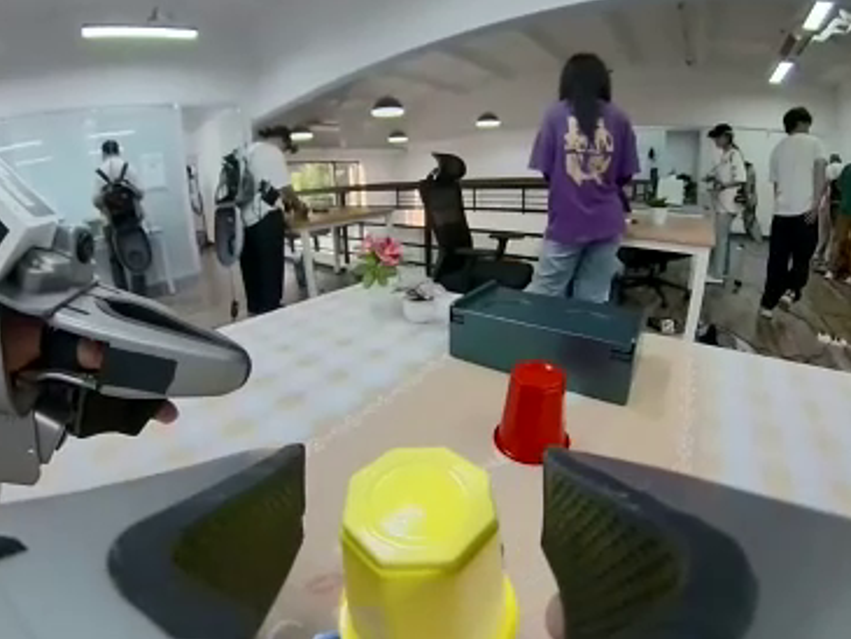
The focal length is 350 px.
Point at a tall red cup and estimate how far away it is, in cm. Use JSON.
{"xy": [532, 425], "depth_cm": 28.7}
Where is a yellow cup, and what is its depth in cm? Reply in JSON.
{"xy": [413, 514], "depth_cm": 9.1}
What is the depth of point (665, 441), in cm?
29.0
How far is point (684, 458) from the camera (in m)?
0.266
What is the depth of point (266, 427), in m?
0.349
